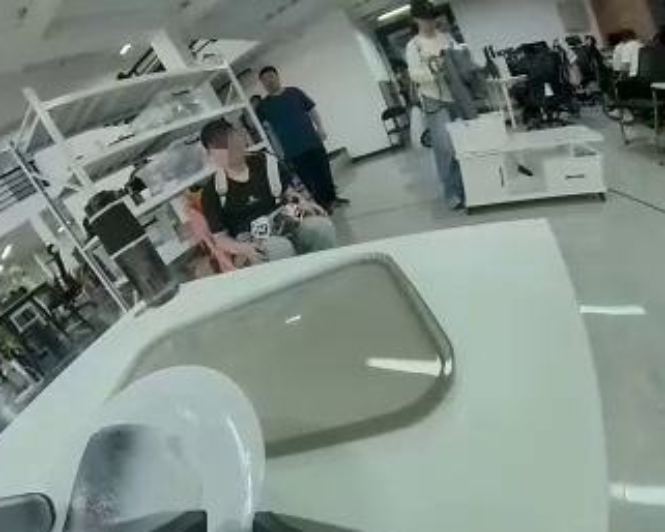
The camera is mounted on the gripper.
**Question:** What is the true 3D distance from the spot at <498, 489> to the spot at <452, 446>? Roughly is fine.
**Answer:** They're about 3 centimeters apart.

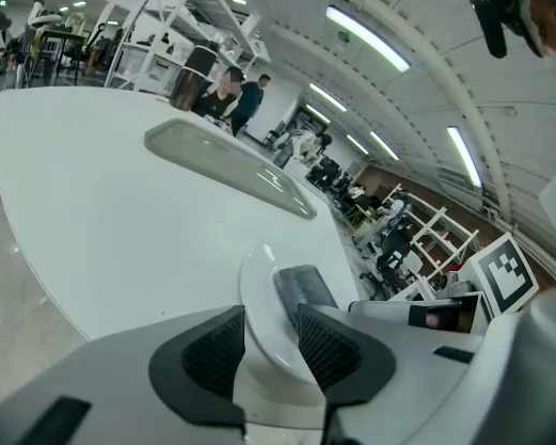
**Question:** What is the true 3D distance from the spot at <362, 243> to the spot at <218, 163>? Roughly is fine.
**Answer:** They're about 368 centimeters apart.

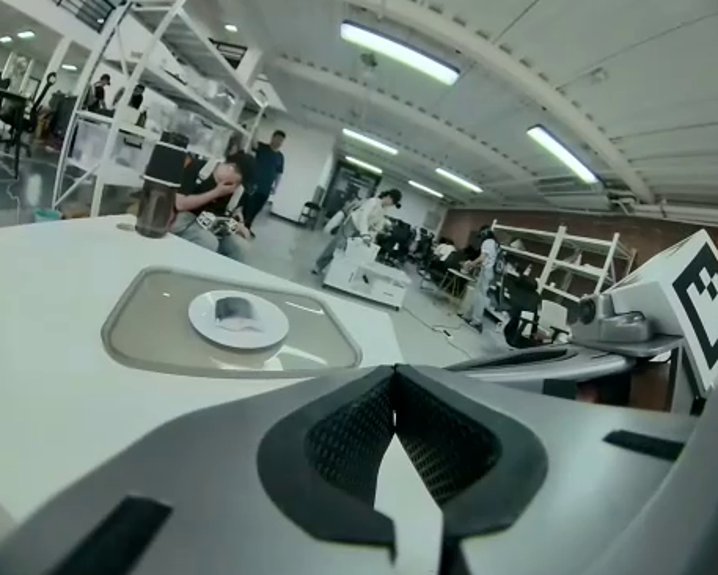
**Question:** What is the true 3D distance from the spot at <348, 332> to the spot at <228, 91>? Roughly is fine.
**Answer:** They're about 293 centimeters apart.

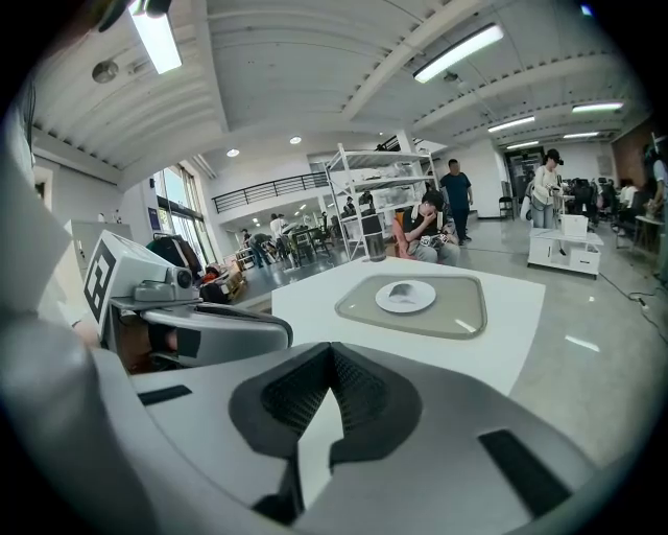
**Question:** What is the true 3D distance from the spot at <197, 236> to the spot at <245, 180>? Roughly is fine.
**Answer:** They're about 328 centimeters apart.

